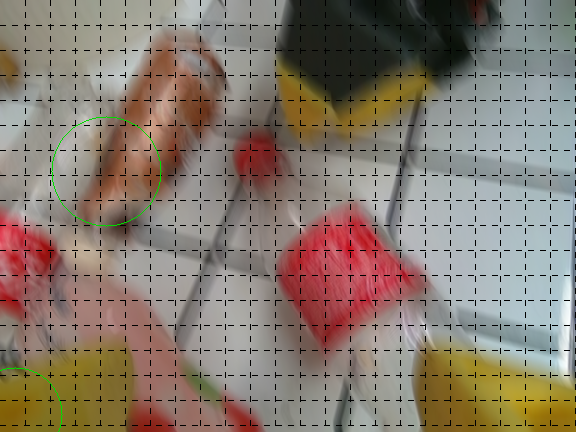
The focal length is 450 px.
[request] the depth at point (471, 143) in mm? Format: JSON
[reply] {"answer_mm": 298}
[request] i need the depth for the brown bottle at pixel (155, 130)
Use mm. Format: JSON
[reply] {"answer_mm": 276}
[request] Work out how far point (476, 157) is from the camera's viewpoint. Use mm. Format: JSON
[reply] {"answer_mm": 292}
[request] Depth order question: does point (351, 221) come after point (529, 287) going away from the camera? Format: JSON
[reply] {"answer": false}
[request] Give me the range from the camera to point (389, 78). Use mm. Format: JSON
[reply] {"answer_mm": 176}
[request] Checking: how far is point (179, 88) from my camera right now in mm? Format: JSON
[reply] {"answer_mm": 284}
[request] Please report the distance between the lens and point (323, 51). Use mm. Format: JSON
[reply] {"answer_mm": 183}
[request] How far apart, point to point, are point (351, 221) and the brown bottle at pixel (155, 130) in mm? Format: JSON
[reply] {"answer_mm": 140}
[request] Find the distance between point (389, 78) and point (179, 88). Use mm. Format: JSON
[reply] {"answer_mm": 156}
